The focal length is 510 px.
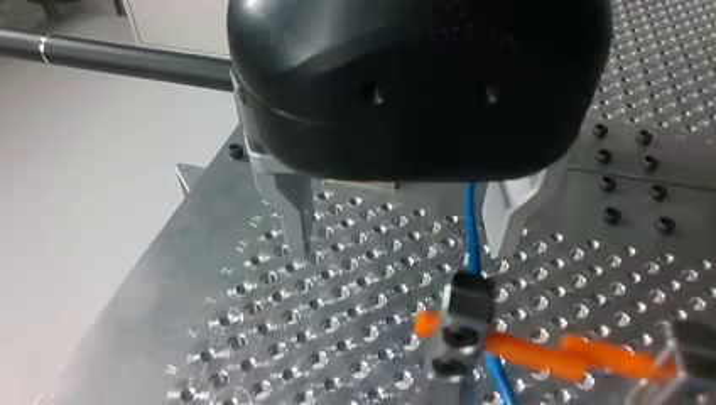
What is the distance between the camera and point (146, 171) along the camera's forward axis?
142.9 centimetres

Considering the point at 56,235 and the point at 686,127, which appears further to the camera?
the point at 56,235

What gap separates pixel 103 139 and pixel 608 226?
1.535m

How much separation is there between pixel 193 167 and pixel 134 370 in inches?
6.54

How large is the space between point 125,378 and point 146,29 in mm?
1826

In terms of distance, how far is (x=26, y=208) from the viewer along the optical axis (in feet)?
4.351

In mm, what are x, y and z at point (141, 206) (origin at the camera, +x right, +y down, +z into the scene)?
(-579, -30, 1339)

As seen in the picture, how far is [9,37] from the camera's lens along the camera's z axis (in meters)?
0.516

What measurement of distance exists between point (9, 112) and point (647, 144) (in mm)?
1826

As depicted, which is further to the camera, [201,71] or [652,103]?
[201,71]

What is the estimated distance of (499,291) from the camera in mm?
270

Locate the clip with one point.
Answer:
(463, 316)

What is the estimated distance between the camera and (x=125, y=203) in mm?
1345

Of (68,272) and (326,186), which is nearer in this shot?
(326,186)

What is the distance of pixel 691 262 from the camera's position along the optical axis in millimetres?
287

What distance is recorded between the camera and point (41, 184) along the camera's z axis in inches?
54.55

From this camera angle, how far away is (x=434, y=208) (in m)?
0.313

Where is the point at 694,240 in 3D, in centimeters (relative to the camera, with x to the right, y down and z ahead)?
(19.2, 1.3, 29.9)
